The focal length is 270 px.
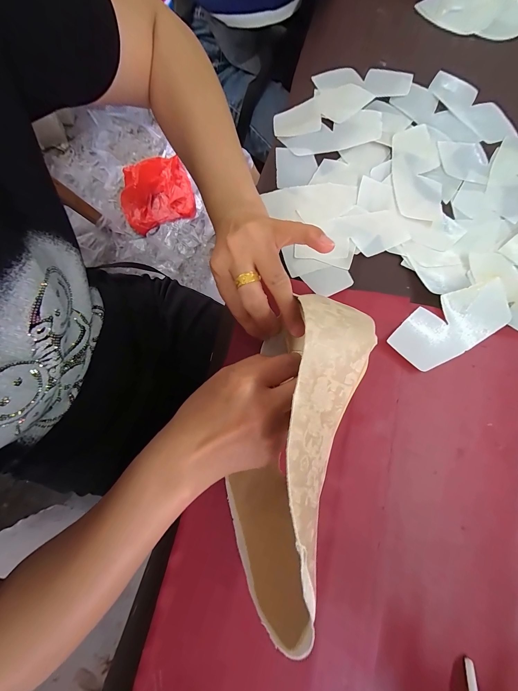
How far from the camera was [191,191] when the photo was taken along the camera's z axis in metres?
1.149

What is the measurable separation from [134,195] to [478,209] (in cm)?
123.2

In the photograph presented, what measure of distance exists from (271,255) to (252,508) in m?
0.208

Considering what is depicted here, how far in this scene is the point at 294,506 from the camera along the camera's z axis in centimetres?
13.5

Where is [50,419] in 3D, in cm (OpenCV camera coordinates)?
(-22.9, 8.1, 29.2)

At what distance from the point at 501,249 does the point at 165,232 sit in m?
1.116

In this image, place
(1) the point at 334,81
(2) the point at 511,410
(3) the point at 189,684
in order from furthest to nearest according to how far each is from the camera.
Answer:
(1) the point at 334,81 → (2) the point at 511,410 → (3) the point at 189,684

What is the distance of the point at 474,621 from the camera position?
21.4 cm

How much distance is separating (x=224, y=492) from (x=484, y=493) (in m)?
0.231

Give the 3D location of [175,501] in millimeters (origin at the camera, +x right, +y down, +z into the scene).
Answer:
(-61, 114, 195)

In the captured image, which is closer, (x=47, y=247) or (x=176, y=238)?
(x=47, y=247)

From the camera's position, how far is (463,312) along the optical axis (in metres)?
0.273

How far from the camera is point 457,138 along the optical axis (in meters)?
0.347

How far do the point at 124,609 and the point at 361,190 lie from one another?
0.797m

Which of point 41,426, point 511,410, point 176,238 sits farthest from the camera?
point 176,238

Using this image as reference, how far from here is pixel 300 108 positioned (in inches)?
14.31

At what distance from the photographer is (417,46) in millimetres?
393

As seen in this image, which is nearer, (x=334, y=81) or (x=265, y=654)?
(x=265, y=654)

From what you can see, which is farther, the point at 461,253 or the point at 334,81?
the point at 334,81

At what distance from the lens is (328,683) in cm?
20.8

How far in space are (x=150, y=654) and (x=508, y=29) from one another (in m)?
0.853

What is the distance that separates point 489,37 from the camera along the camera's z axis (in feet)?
1.290

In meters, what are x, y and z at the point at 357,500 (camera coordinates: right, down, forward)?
(0.087, 0.135, 0.234)
